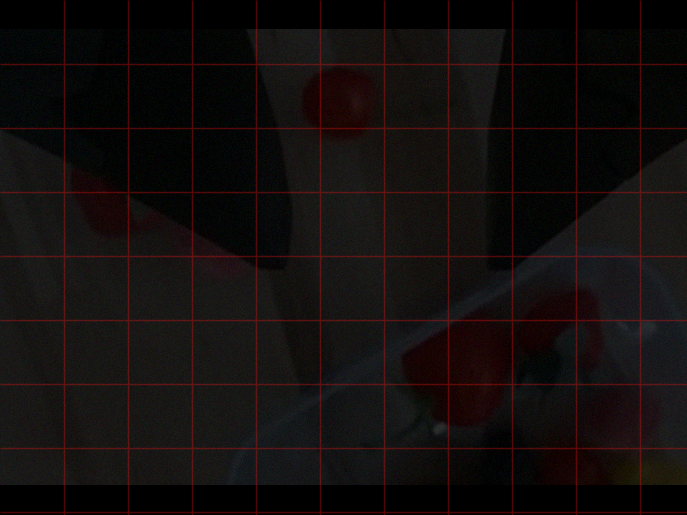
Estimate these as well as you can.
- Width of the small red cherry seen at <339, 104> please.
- About 2.4 centimeters, judging by the image.
